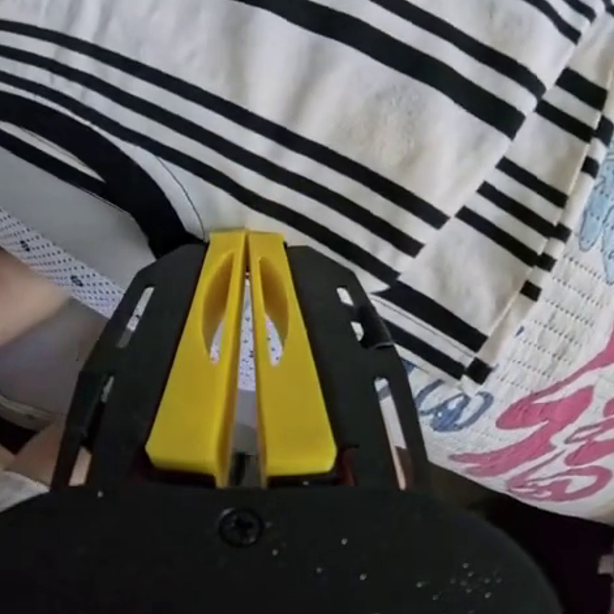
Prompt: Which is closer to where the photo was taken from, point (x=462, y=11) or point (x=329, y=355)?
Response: point (x=329, y=355)

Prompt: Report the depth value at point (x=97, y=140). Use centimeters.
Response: about 15.1 centimetres

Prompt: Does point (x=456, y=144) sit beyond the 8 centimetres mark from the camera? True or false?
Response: true

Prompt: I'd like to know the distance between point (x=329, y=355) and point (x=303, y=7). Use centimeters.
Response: about 14.2 centimetres

